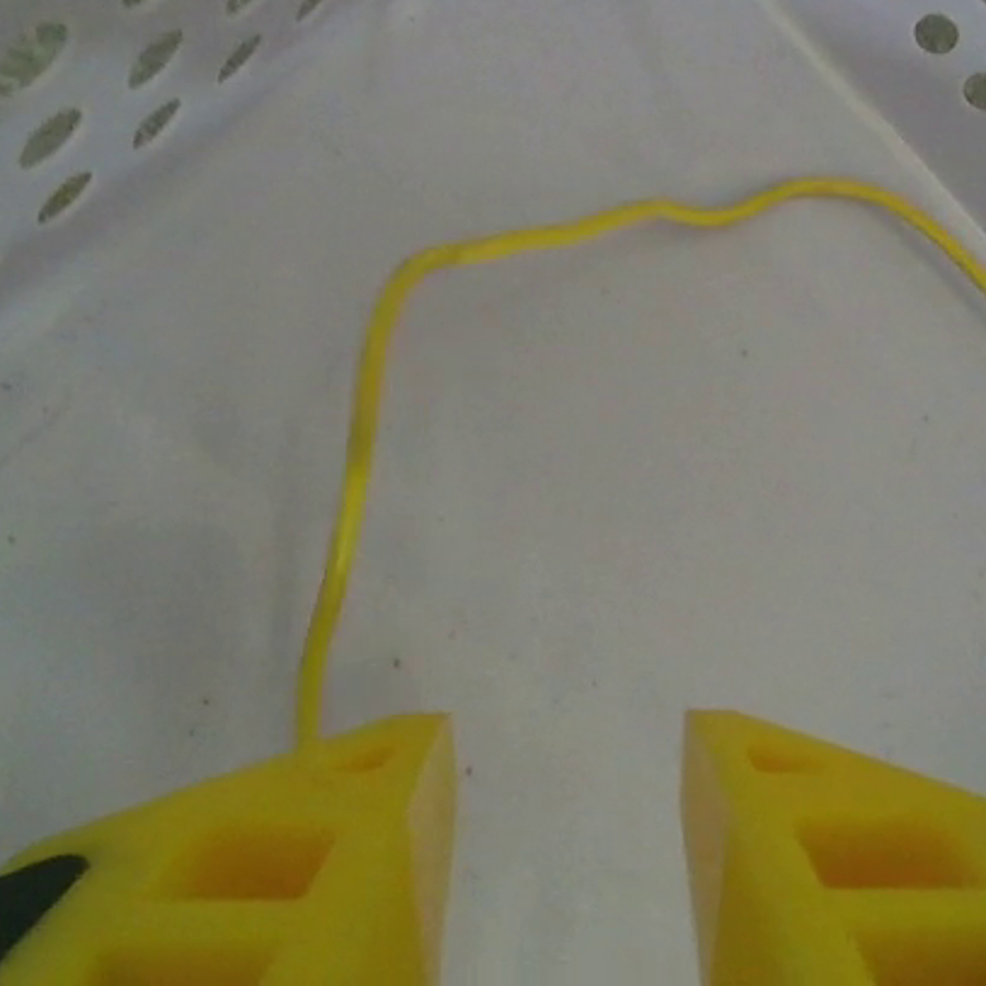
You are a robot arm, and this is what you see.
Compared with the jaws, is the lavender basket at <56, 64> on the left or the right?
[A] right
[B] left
B
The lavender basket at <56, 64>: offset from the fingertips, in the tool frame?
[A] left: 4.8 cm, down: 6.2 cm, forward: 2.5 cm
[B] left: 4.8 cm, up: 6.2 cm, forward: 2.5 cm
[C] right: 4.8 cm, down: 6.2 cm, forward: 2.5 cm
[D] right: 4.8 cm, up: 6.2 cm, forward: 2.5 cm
B
